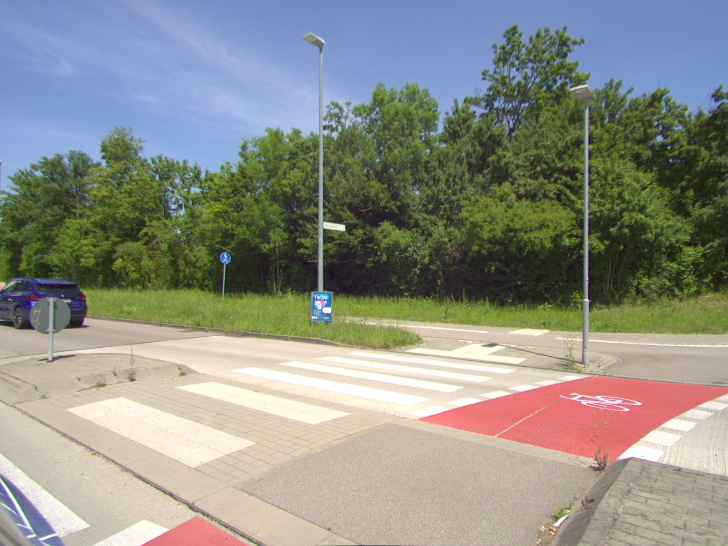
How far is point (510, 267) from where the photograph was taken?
71.5ft

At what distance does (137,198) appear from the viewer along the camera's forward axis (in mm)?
41978

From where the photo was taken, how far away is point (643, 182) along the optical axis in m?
17.2

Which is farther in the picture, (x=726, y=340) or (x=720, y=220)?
(x=720, y=220)

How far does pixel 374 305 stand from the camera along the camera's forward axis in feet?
65.4

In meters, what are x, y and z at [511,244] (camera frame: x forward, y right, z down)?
(18.72, 6.12, -1.16)

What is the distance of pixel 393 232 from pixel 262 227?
8.83 meters

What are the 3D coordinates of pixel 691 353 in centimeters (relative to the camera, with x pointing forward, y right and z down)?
(970, 707, 168)

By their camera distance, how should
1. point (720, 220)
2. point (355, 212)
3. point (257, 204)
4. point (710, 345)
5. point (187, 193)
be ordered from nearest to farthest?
point (710, 345), point (720, 220), point (355, 212), point (257, 204), point (187, 193)

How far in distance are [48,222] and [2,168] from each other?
31.7m

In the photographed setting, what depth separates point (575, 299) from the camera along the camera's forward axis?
60.7 ft

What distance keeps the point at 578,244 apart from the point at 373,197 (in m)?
9.48

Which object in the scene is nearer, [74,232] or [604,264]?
[604,264]

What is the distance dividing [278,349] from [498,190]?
15151 millimetres

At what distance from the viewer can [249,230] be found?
3150 cm

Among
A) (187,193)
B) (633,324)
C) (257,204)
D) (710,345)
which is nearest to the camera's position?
(710,345)

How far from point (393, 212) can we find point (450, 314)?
789cm

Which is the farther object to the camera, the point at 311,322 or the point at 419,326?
the point at 419,326

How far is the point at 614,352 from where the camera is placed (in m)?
9.85

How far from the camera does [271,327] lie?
13.7 metres

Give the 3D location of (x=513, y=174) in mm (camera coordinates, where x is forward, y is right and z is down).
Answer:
(22066, 7334, -4703)

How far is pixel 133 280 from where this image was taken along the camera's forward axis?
40441mm

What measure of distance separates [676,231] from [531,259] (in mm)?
5807
